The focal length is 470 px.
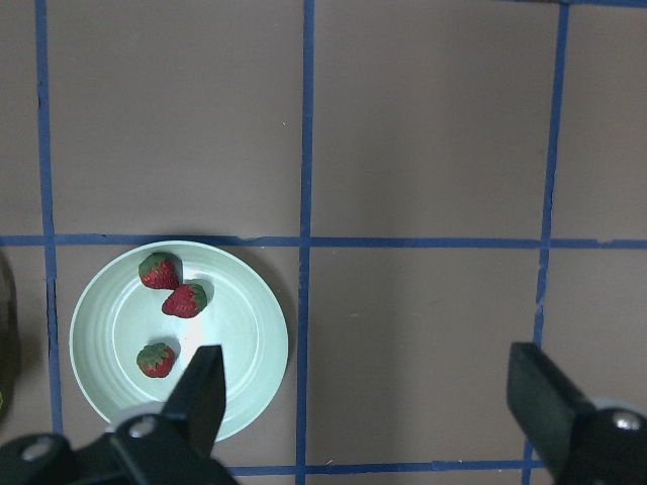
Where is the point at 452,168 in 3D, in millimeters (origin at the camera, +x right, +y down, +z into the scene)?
(116, -70, 458)

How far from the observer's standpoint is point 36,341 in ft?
1.492

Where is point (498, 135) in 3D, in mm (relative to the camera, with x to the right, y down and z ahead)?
(161, -102, 457)

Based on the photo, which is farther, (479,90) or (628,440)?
(479,90)

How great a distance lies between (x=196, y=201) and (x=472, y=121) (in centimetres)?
27.4

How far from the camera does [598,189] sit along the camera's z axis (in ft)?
1.541

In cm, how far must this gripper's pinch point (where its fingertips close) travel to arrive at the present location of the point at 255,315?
30.8

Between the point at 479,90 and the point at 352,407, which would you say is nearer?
the point at 479,90

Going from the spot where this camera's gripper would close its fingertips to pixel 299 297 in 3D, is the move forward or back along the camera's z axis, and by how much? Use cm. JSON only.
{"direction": "forward", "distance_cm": 30.5}

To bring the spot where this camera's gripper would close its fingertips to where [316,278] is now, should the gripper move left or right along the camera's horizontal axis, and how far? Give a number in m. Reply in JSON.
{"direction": "left", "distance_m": 0.026}

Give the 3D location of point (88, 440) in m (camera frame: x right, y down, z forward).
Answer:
(-0.242, 0.198, 0.469)

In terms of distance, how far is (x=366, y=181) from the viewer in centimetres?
45.5

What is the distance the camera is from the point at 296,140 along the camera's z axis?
1.467 ft

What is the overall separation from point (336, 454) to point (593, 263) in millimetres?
327

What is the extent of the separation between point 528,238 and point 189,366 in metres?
0.415

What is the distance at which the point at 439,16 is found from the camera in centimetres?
44.1

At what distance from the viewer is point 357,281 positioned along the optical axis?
1.527 ft

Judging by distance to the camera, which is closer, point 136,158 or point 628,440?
point 628,440

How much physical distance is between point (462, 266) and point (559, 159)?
0.464 feet

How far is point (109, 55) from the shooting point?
0.429m

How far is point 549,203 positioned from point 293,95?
10.68 inches

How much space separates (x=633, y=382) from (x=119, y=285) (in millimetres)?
529

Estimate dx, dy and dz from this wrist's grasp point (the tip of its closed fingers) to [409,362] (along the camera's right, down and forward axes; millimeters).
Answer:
(67, 84, 318)

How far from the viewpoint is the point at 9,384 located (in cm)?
45.8

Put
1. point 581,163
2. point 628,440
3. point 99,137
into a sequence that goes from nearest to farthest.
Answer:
1. point 628,440
2. point 99,137
3. point 581,163

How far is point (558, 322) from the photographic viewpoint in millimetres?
483

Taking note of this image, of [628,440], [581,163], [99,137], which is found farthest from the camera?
[581,163]
